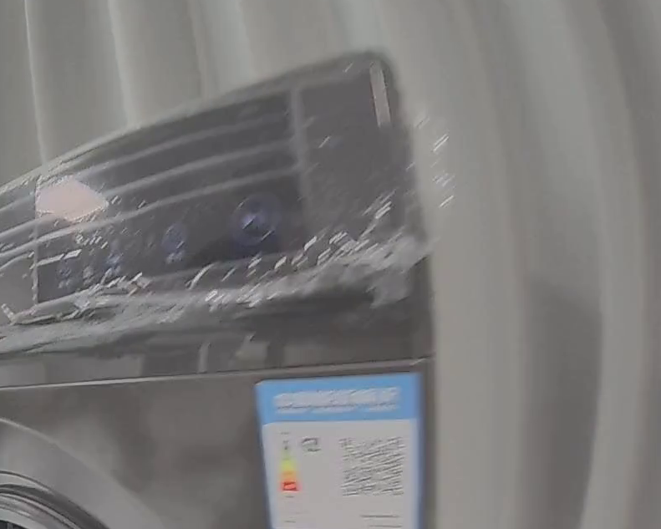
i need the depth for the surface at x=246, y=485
I'd estimate 18 centimeters.

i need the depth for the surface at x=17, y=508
I'd estimate 22 centimeters.

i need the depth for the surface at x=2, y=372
I'd estimate 21 centimeters.

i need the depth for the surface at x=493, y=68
I'd estimate 61 centimeters.

